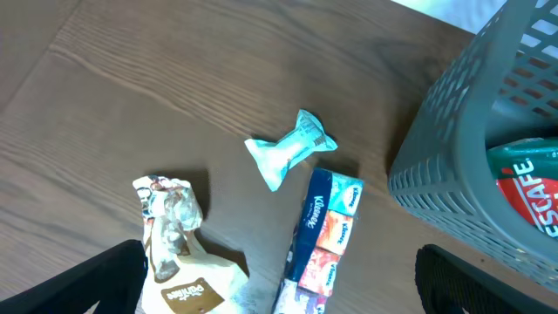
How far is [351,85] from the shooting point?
48.7cm

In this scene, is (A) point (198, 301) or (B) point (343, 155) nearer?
(A) point (198, 301)

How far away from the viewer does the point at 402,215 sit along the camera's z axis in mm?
446

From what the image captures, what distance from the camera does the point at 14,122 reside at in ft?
1.538

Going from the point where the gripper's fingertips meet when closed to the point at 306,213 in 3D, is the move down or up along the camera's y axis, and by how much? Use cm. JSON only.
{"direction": "down", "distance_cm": 4.3}

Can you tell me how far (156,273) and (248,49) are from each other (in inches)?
15.16

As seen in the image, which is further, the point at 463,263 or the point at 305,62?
the point at 305,62

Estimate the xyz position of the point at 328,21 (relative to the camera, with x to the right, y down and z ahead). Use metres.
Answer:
(0.086, -0.246, 0.510)

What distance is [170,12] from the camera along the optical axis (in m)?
0.510

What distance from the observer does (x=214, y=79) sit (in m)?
0.486

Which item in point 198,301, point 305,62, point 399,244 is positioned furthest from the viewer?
point 305,62

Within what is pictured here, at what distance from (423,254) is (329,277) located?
0.302 m

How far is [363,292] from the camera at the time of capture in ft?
1.392

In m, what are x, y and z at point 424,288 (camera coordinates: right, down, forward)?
(0.046, 0.042, 0.090)

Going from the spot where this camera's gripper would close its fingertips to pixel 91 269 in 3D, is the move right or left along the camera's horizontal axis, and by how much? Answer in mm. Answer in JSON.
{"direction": "left", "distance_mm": 47}

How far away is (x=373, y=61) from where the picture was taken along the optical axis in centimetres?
49.6

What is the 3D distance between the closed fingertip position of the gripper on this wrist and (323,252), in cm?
30.0

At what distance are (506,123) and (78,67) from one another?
71.9cm

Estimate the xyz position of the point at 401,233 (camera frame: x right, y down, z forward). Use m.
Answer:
(0.189, 0.118, 0.441)

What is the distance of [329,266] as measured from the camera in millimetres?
371

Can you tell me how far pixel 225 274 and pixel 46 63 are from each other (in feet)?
1.561

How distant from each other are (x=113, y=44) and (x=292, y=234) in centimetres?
45.2

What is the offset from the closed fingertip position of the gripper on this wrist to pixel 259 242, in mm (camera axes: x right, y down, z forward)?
(-32, 96, 341)

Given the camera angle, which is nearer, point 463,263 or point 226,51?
point 463,263

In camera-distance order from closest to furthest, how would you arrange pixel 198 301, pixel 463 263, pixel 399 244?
pixel 463 263 < pixel 198 301 < pixel 399 244

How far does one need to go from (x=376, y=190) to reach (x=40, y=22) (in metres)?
0.657

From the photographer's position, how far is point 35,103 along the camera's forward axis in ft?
1.559
